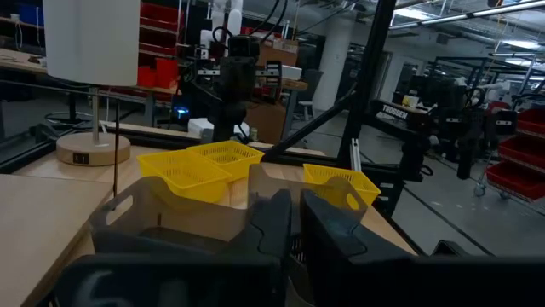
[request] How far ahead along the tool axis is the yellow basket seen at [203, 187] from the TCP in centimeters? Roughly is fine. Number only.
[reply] 33
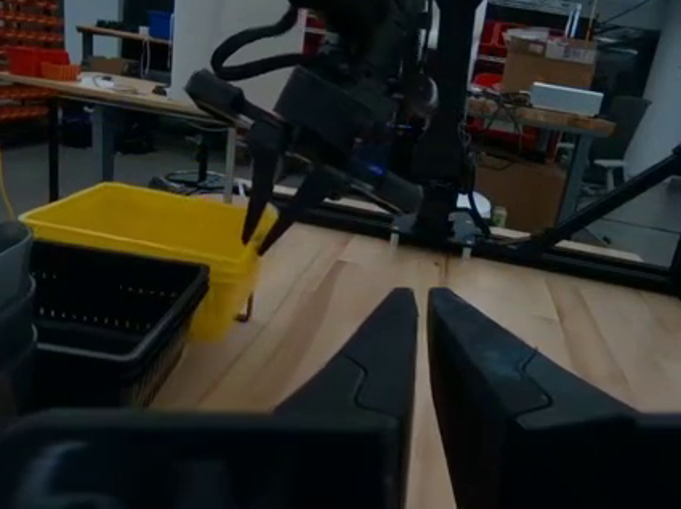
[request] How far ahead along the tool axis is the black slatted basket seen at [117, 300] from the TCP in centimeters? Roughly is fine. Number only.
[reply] 20
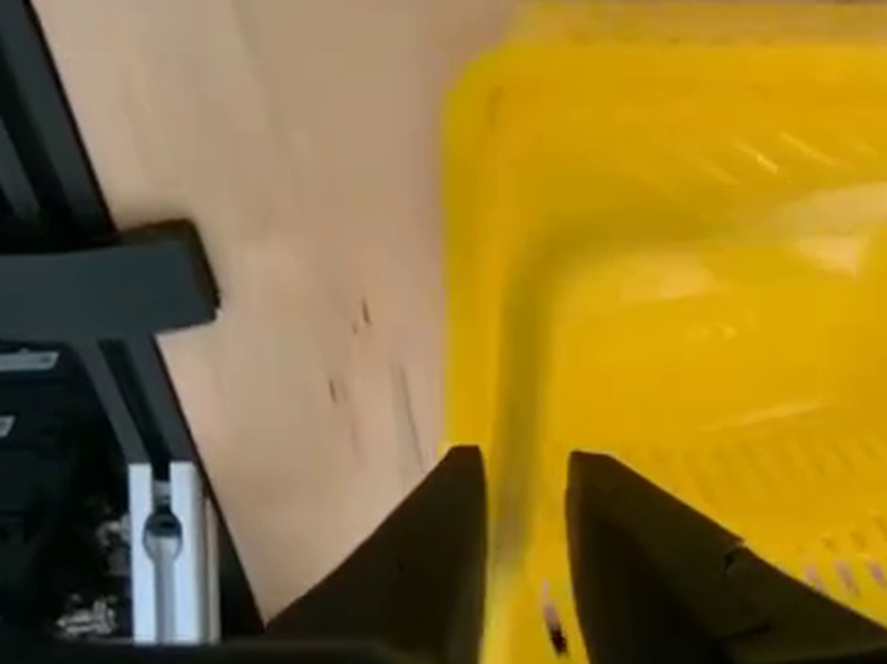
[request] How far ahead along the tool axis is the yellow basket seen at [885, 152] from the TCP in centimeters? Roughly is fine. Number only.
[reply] 1
